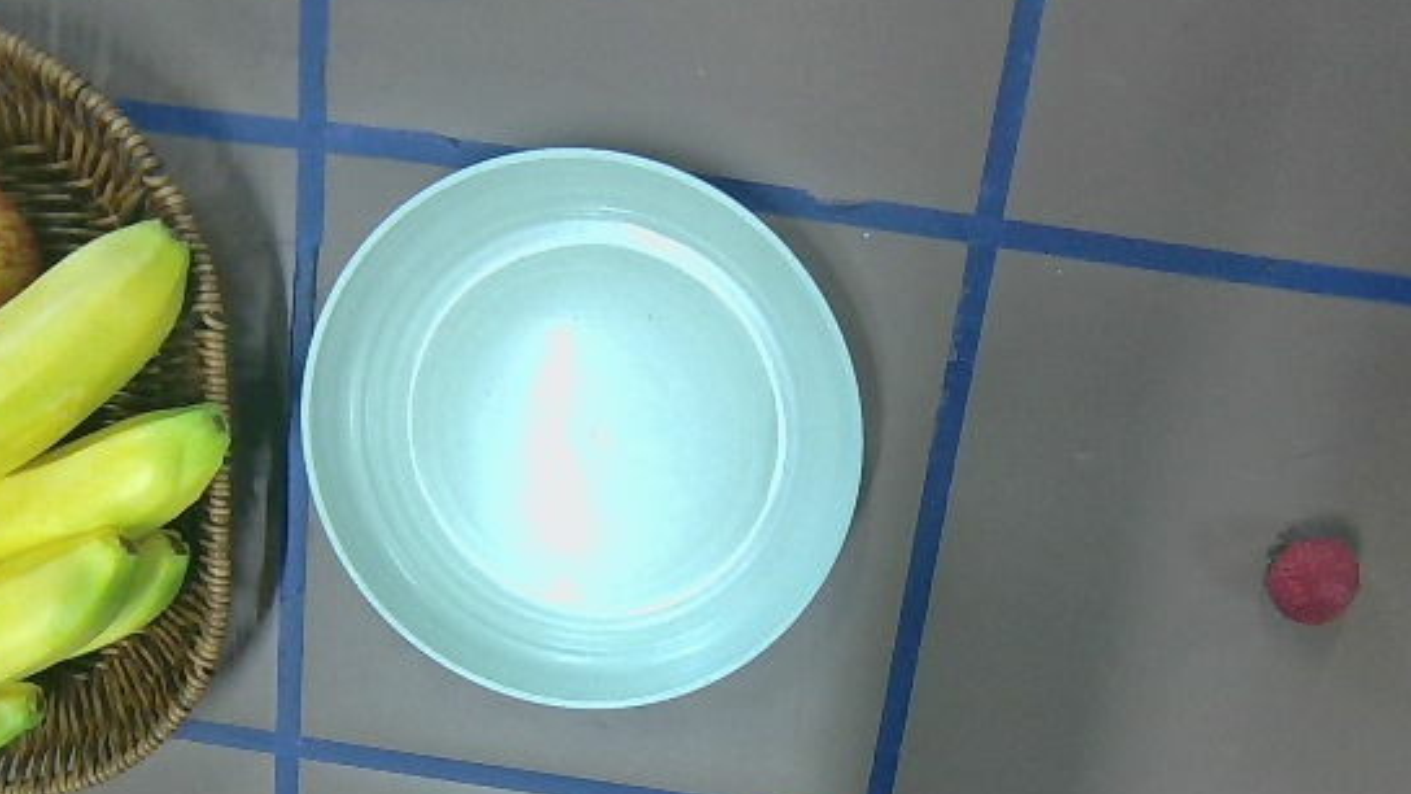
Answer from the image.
Question: The plate at x=582, y=406 less wide than 40 cm?
Answer: Yes.

Question: How far away does the plate at x=582, y=406 sit from the point where this was shot?
Answer: Around 44.0 cm.

